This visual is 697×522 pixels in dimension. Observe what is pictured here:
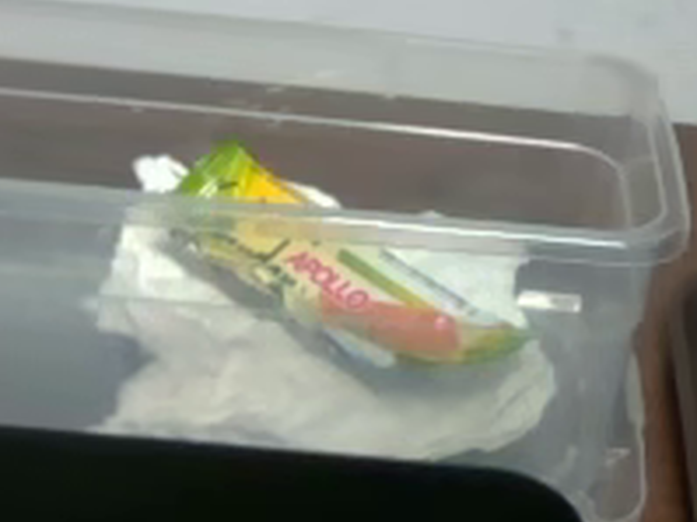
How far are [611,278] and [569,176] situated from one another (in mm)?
126

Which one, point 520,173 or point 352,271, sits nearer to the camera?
point 352,271

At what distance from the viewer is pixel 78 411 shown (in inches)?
13.39

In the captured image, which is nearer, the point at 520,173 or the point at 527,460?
the point at 527,460

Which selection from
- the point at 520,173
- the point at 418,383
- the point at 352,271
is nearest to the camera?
the point at 352,271

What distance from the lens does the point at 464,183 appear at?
0.42 m

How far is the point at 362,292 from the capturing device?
30.3 cm

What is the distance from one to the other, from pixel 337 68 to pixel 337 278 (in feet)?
0.41

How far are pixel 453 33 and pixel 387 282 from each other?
1.069 ft

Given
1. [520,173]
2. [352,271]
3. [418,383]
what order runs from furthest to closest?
[520,173]
[418,383]
[352,271]

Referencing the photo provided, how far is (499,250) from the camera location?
28.6 cm

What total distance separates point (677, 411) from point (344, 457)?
13.6 centimetres

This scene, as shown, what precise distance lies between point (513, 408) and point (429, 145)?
4.82 inches

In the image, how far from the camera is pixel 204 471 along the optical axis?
0.31 meters

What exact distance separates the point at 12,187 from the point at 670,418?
0.22 m

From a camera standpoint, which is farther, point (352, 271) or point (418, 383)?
point (418, 383)

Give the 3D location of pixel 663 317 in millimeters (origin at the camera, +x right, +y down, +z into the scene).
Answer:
(124, 22, 435)

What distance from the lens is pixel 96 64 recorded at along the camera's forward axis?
420 millimetres

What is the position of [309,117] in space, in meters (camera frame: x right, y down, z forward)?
(-0.012, -0.051, 0.414)

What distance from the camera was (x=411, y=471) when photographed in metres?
0.30

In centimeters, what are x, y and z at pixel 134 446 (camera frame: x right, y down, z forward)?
(-5.4, 4.8, 30.9)

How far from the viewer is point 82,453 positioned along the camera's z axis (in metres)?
0.31

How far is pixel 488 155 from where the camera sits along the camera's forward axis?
1.342ft
